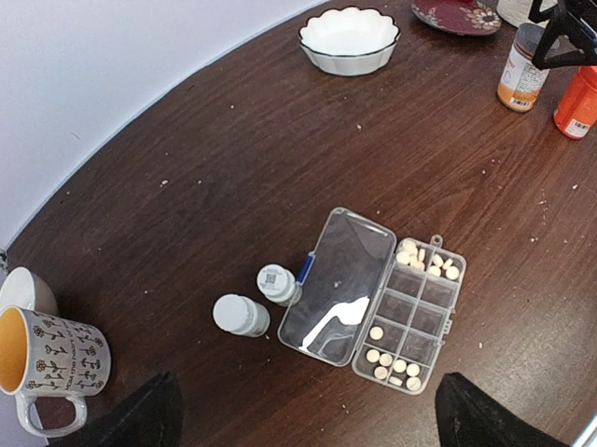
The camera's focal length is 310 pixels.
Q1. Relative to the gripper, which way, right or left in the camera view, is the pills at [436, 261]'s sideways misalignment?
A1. Right

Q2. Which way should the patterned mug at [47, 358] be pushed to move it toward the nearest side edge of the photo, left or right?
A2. Left

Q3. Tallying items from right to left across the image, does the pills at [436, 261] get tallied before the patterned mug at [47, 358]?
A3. Yes

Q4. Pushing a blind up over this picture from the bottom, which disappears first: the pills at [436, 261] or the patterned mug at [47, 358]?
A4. The patterned mug

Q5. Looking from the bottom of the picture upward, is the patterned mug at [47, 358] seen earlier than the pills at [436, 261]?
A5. Yes

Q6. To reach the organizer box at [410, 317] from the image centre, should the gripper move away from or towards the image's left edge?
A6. Away from

